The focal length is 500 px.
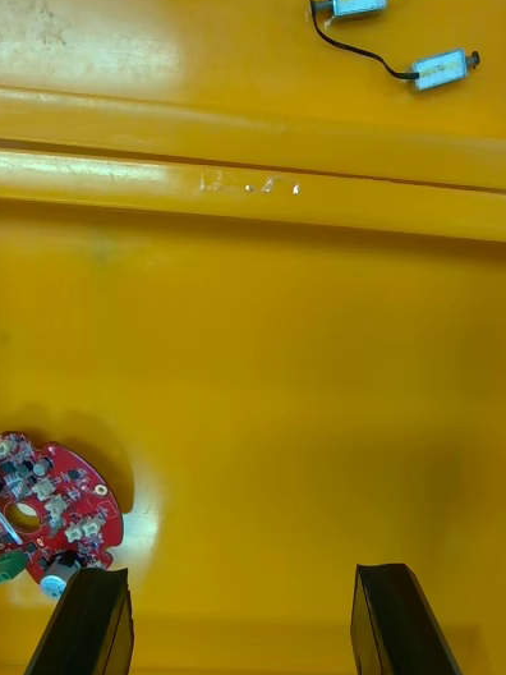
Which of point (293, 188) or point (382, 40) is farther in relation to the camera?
point (382, 40)

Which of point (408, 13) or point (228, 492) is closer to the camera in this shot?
point (408, 13)

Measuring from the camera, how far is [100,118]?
0.499 ft

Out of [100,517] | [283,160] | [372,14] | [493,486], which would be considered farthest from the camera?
[493,486]

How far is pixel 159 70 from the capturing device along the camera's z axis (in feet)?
0.679

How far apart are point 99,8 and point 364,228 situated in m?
0.141

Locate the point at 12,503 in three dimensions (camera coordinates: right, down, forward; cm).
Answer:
(-12.4, 8.5, 25.3)

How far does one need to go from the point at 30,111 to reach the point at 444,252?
177 mm

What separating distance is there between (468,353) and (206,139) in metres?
0.166

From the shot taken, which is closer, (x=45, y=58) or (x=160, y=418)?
(x=45, y=58)

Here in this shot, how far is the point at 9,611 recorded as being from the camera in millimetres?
283

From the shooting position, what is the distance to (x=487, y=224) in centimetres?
16.5

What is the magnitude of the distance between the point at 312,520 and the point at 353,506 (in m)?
0.023

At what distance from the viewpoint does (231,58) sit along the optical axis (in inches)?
8.12

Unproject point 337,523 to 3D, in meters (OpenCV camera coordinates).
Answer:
(0.046, 0.101, 0.272)

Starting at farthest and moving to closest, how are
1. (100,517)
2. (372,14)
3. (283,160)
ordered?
(100,517) > (372,14) > (283,160)

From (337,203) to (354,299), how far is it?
8.2cm

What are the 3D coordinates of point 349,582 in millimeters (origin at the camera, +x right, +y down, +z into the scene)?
(55, 140, 283)

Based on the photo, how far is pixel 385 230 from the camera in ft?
0.542

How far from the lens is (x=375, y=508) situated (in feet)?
0.885

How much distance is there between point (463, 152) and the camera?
0.519 feet

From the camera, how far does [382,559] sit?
280 millimetres

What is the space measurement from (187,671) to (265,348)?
20.9cm
